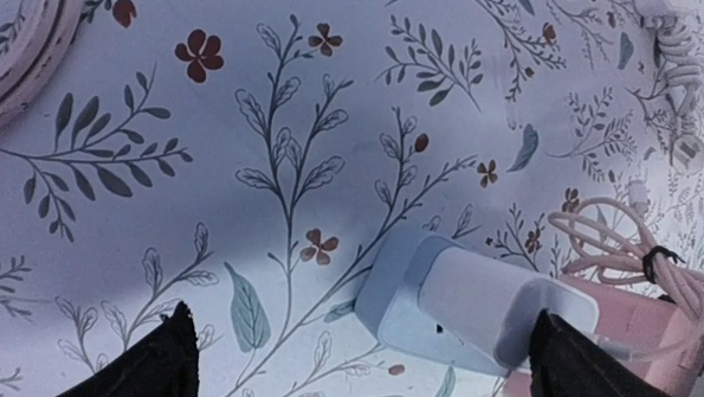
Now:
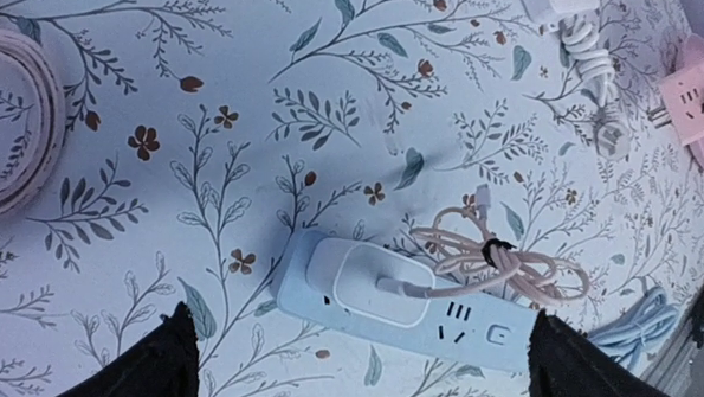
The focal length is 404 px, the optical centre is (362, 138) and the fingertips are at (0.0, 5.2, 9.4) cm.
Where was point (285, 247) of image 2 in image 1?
[380, 232]
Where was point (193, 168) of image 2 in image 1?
[269, 105]
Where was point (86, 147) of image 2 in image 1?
[109, 50]
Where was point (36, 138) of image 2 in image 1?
[32, 25]
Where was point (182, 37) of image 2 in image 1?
out of view
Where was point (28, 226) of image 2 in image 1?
[1, 163]
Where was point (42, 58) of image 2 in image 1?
out of view
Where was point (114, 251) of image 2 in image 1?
[130, 215]
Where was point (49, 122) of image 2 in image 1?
[56, 4]
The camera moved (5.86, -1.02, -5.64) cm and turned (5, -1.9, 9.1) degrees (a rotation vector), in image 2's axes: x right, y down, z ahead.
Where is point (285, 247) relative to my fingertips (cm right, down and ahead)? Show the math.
In image 1: (380, 232)
Lens distortion: small
Without the rotation = (380, 232) rotated by (-5, 1.9, -9.1) degrees = (412, 265)
Disparity in x = 412 - 285 = 127 px
Pixels from centre = 412 - 362 = 50 px
Depth = (focal length * move right - pixels from centre * move ahead) / disparity = (404 * 5.86 - 50 * (-5.64)) / 127 = (2367.44 - (-282)) / 127 = 2649.44 / 127 = 20.9 cm
Right of the camera ≈ -4.1 cm
Down from the camera ≈ 5.8 cm
From the fingertips = (right, down, depth) - fingertips = (-4.1, 5.8, 20.9) - (0.0, 5.2, 9.4) = (-4.1, 0.6, 11.5) cm
Is that point where the fingertips would close? no
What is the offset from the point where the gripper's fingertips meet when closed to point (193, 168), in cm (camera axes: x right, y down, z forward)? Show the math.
In image 1: (269, 105)
Lens distortion: too large to triangulate
Depth by eye ≈ 19.4 cm
Right of the camera ≈ -8.6 cm
Down from the camera ≈ 1.6 cm
From the fingertips = (right, down, depth) - fingertips = (-8.6, 1.6, 19.4) - (0.0, 5.2, 9.4) = (-8.6, -3.6, 10.0) cm
Is that point where the fingertips would close? no
